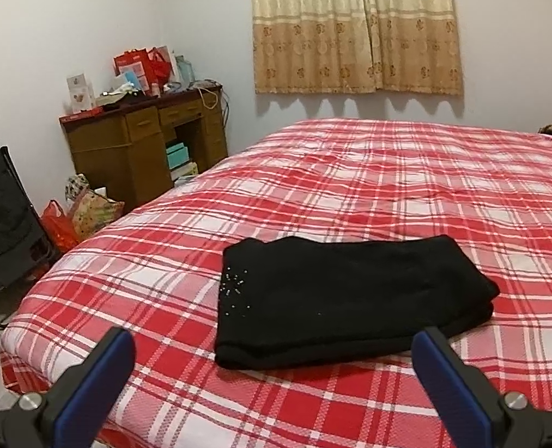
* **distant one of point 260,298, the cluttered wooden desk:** the cluttered wooden desk
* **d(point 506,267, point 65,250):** 1.93 meters
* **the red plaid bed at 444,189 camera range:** 0.65 meters
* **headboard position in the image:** headboard not visible
